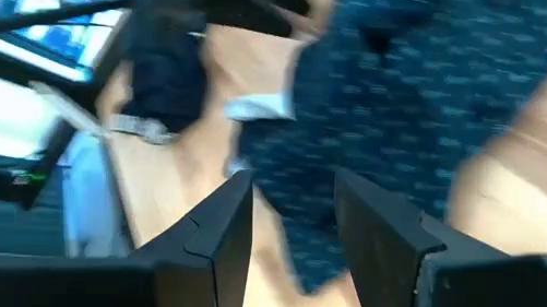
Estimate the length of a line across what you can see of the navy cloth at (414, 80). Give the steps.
Actual size ≈ 14.6 cm
Edge pixels: (331, 23), (494, 136)
Size in the image = √((494 - 331)² + (136 - 23)²) = 198 px
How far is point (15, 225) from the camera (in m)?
2.298
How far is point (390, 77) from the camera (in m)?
0.243
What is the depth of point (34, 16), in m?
0.553
